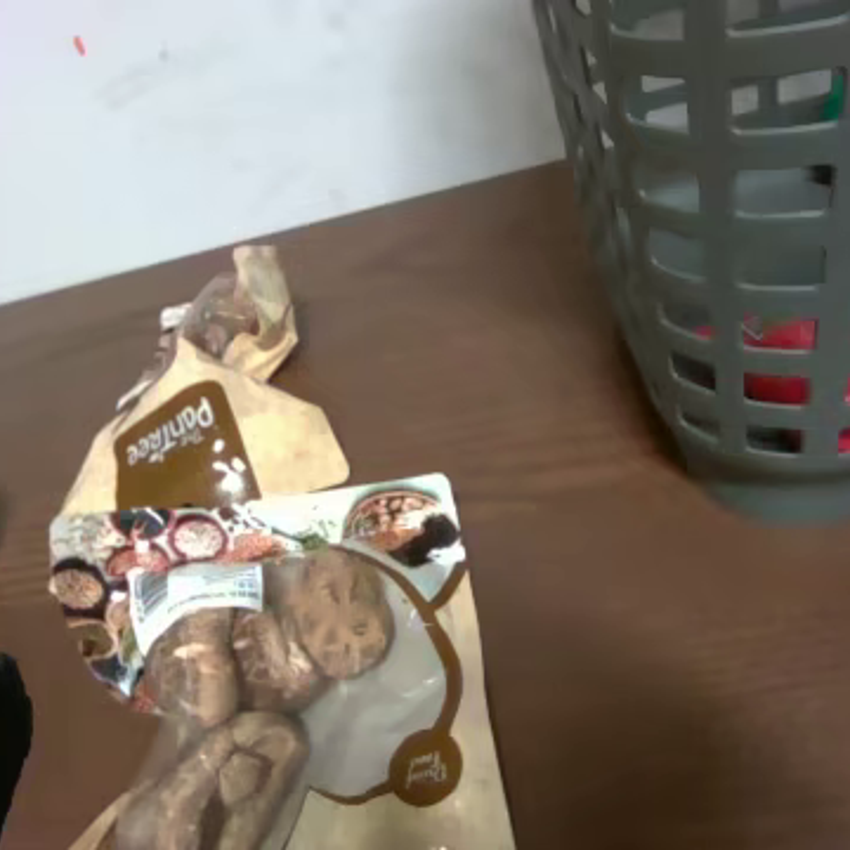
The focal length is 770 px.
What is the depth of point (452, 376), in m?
0.415
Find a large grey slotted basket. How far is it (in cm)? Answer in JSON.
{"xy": [711, 251], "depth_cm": 20.4}
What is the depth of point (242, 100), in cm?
56.5
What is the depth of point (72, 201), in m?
0.611
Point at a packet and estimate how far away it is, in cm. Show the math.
Pixel: (282, 633)
Edge pixels: (114, 693), (481, 660)
Size in the image = sqrt((481 - 114)^2 + (693 - 660)^2) = 368 px
True size ≈ 12.7 cm
Depth = focal length * true size / size in the image = 770 * 12.7 / 368 = 26.6 cm
